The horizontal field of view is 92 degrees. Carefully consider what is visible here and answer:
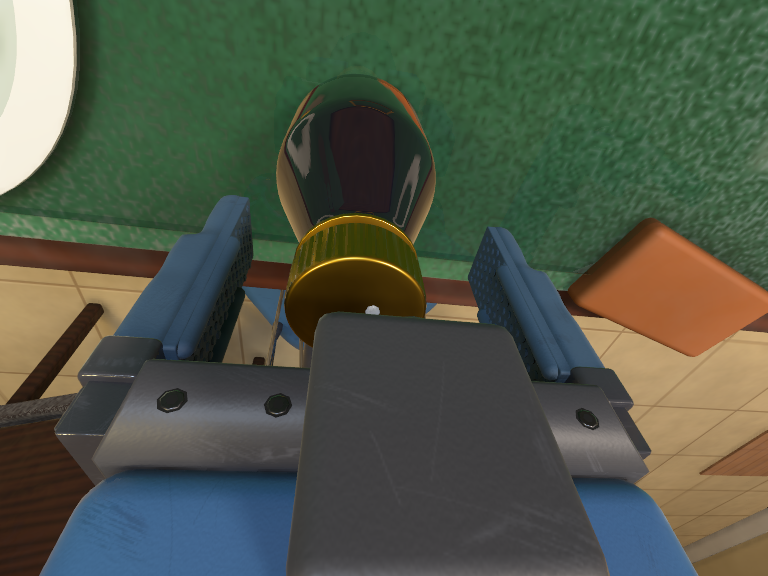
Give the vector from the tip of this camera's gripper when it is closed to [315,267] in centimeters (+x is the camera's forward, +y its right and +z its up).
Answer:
(-6.8, -1.0, -1.5)

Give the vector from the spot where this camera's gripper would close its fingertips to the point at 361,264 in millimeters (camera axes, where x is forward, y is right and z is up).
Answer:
(-69, 1, -14)

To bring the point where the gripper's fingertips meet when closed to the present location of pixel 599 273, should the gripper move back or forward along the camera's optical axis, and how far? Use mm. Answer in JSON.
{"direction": "forward", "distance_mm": 88}

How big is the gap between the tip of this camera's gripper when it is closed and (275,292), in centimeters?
81.5

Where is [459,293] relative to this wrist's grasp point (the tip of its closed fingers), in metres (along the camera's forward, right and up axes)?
(0.117, 0.062, -0.024)

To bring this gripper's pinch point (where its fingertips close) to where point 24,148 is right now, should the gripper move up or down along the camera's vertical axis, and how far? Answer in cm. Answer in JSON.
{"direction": "up", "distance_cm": 4.7}

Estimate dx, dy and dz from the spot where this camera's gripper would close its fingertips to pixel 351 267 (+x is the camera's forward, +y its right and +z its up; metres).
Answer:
(-0.068, -0.001, -0.015)

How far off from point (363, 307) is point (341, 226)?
0.022 metres

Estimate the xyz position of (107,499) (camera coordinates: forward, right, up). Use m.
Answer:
(0.051, -0.038, -0.029)

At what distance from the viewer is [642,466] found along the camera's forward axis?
0.069m

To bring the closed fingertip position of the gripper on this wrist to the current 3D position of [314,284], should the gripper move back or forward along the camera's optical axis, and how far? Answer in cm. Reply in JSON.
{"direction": "back", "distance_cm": 6.5}

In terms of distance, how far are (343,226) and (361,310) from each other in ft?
0.075

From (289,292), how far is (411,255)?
34 millimetres

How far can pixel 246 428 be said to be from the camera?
0.205 feet

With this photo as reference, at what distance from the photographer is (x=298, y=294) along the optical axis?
93mm

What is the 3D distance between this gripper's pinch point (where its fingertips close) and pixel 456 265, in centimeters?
10.5

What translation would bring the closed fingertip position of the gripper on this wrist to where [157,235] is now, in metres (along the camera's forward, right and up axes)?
(0.063, -0.128, 0.011)

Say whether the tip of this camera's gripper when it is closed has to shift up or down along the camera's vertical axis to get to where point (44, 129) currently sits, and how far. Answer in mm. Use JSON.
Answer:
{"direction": "up", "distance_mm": 54}

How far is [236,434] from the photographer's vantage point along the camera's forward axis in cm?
6.1

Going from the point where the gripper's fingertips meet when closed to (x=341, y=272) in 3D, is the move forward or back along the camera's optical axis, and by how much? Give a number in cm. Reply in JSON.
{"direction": "back", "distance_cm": 6.7}
